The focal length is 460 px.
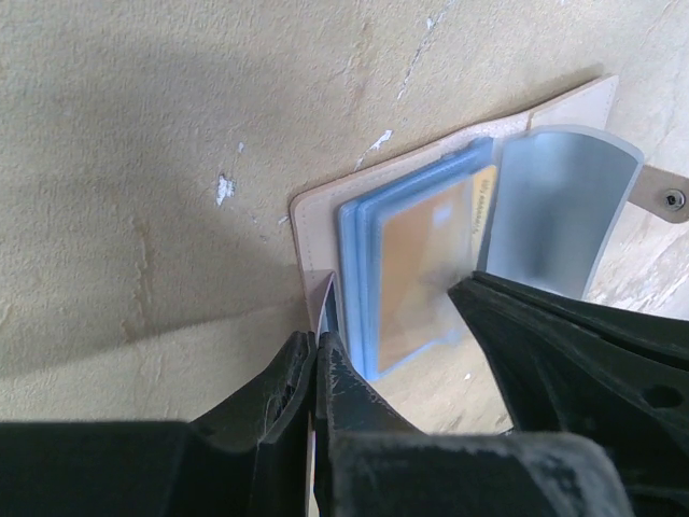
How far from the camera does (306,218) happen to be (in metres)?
0.147

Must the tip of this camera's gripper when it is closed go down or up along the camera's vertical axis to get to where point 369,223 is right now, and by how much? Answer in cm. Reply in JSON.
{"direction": "up", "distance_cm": 3.8}

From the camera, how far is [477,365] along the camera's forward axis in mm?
284

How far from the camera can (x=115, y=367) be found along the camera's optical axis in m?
0.136

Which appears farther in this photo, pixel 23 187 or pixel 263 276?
pixel 263 276

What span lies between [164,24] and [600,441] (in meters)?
0.166

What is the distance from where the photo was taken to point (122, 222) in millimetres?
115

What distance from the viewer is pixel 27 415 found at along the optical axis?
12.7 cm

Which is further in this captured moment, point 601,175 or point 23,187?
point 601,175

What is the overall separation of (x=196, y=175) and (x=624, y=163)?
0.151 meters

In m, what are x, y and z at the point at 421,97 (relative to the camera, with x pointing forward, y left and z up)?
(0.150, -0.025, 0.052)

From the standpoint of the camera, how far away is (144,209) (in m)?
0.117

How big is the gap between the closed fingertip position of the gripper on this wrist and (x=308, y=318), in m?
0.026

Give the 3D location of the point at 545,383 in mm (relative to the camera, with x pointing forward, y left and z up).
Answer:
(158, -69, -43)

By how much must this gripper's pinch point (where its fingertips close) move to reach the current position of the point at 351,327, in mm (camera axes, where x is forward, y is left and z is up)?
(28, -11, 0)

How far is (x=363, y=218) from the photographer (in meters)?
0.149

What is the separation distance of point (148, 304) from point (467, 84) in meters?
0.125

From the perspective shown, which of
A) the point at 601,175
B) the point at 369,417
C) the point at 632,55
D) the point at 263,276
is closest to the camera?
the point at 369,417

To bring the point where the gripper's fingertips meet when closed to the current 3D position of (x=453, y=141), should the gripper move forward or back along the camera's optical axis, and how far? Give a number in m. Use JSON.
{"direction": "forward", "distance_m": 0.020}

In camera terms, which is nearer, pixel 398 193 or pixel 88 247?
pixel 88 247

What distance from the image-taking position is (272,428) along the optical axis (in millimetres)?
73

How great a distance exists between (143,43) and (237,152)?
34mm

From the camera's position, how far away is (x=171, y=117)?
11.0 cm

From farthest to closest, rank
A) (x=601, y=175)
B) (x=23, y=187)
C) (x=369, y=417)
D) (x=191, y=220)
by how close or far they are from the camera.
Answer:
(x=601, y=175)
(x=191, y=220)
(x=23, y=187)
(x=369, y=417)

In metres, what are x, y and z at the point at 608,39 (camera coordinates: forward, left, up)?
(0.191, -0.109, 0.091)

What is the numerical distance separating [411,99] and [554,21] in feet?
0.223

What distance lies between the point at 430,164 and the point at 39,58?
118mm
